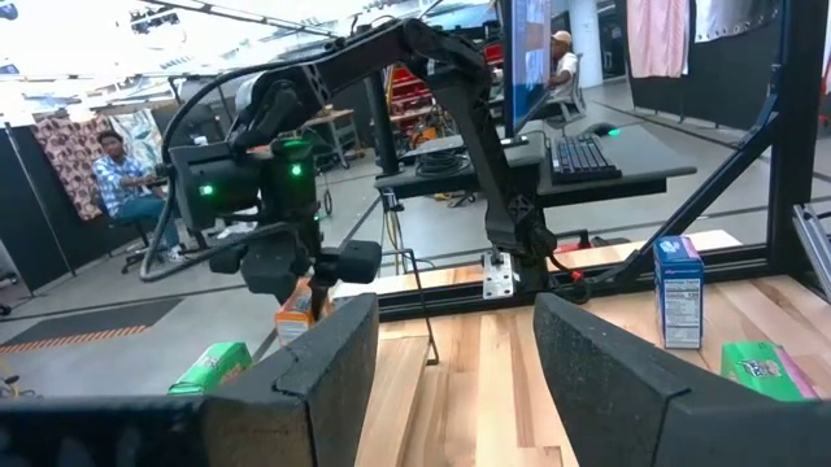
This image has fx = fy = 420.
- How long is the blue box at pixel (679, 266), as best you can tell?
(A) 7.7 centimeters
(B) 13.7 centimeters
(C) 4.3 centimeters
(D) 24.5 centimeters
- B
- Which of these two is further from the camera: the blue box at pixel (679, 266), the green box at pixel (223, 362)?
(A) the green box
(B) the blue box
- B
